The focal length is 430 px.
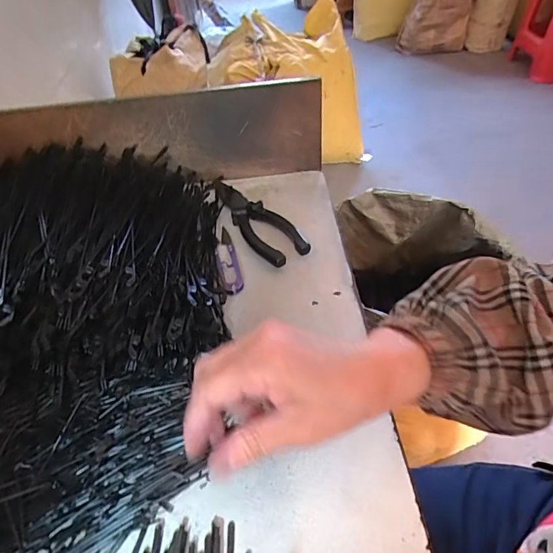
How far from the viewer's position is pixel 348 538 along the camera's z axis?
26.7 cm

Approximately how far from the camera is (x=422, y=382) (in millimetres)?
252

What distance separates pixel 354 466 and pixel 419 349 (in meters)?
0.098

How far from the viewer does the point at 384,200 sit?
2.581ft

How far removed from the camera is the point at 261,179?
54.3 cm

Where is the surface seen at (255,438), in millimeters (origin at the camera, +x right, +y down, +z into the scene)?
(-12, 95, 255)

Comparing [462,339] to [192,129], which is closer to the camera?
[462,339]

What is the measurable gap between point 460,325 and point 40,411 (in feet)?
0.994

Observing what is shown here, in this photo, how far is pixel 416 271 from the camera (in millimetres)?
1015

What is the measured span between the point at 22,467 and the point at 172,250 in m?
0.207

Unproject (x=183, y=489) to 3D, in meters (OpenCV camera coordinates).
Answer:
(-0.063, 0.144, 0.292)

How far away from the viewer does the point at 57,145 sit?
507 mm

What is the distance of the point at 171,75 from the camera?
1.340 meters

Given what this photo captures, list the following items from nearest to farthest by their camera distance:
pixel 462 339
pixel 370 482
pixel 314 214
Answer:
pixel 462 339, pixel 370 482, pixel 314 214

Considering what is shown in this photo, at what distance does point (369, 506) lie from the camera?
0.909 feet

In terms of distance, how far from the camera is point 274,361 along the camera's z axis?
24.1 cm

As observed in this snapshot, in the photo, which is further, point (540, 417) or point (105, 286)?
point (105, 286)

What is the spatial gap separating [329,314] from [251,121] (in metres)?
0.262

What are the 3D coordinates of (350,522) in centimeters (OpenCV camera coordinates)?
(4.7, 15.5, 27.2)

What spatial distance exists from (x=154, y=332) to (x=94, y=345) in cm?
4.9

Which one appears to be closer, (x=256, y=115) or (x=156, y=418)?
(x=156, y=418)

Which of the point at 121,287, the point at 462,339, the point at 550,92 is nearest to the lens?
the point at 462,339

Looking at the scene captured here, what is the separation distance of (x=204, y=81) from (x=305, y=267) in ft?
4.206
